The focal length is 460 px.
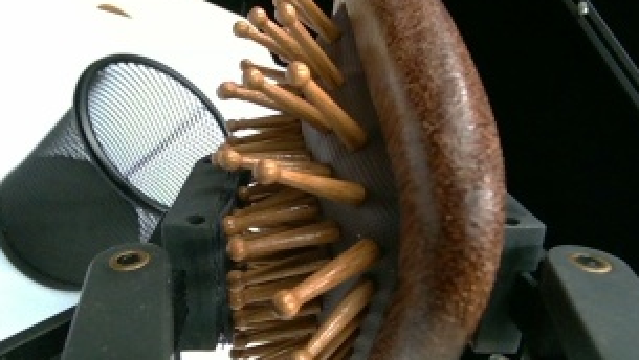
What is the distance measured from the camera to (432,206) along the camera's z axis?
0.199ft

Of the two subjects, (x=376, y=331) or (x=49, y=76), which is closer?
(x=376, y=331)

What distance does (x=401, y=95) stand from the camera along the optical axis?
6.5 cm

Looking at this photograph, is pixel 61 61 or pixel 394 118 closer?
pixel 394 118

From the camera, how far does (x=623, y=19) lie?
999 millimetres

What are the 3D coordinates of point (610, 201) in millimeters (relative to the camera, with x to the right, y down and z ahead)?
(664, 51, 1059)

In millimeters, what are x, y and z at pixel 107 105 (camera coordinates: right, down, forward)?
(-102, -36, 215)

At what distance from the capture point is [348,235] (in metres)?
0.082

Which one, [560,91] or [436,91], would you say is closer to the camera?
[436,91]

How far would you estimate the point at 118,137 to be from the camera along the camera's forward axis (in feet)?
0.791

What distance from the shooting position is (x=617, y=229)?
105.9 cm

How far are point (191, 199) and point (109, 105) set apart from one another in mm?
153

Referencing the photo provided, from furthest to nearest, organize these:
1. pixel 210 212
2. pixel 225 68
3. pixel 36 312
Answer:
pixel 225 68, pixel 36 312, pixel 210 212

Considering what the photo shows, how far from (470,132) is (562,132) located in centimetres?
117.8

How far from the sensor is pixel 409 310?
6.4cm

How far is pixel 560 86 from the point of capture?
1085mm

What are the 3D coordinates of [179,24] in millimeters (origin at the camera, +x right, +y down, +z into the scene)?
(-149, -165, 479)

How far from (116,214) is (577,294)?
0.175 m

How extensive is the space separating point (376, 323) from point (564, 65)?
1.179m

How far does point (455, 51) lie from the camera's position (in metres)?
0.066

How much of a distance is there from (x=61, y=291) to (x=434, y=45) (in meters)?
0.240

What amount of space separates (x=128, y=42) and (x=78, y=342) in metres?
0.366

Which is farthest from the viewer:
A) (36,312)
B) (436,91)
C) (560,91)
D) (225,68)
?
(560,91)
